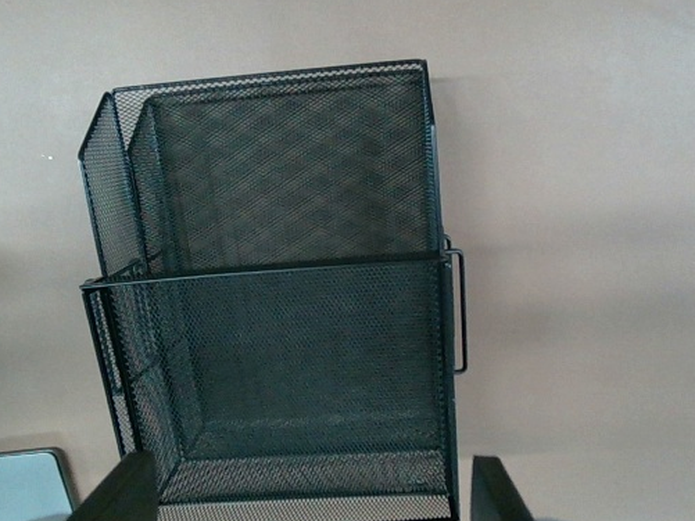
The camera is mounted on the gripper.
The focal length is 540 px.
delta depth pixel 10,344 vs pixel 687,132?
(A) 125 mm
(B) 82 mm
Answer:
B
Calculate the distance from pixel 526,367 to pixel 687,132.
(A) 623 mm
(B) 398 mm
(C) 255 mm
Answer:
C
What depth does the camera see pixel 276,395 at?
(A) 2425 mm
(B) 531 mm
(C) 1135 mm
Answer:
B
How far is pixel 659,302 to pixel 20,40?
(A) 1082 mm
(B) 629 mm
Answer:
B
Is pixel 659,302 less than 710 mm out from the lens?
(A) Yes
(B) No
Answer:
A
